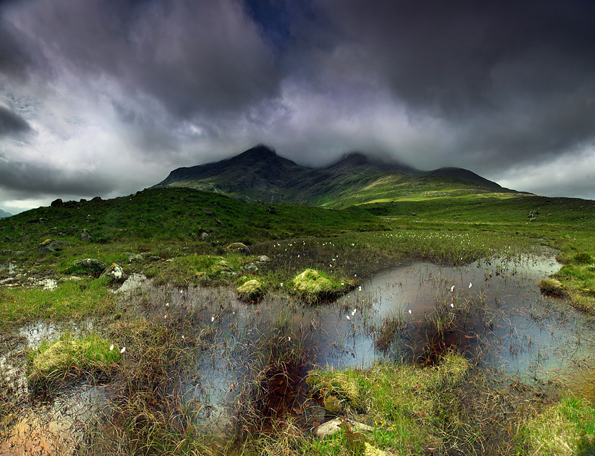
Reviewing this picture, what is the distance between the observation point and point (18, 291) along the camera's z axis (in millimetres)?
11273

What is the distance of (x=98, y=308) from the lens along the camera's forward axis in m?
9.98

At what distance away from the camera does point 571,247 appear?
24.7m

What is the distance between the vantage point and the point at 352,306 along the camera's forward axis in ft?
36.3

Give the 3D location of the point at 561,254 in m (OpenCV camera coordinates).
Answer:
(26.25, 2.59, 22.88)

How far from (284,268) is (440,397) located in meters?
13.5

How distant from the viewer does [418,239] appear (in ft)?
108

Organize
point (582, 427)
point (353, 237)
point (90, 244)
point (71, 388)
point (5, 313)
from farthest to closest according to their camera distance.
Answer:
point (353, 237), point (90, 244), point (5, 313), point (71, 388), point (582, 427)

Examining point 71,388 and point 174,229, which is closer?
point 71,388

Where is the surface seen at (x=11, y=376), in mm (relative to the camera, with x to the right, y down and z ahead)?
(-7500, 3895, 6016)

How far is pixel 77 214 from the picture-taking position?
97.2ft

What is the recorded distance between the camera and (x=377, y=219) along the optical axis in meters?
75.8

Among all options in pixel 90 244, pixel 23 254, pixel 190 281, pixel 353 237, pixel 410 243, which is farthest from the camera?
pixel 353 237

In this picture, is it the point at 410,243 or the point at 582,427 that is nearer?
the point at 582,427

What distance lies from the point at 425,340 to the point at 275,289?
788 cm

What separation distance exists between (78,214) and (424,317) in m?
39.5

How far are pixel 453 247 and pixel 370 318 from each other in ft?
71.2

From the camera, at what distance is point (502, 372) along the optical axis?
6254 mm

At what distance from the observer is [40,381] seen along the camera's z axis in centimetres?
586

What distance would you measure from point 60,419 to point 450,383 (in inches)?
353

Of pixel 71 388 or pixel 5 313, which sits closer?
pixel 71 388

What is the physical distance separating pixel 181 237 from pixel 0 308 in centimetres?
1944

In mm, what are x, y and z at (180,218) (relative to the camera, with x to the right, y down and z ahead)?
(-16810, -1380, 32906)
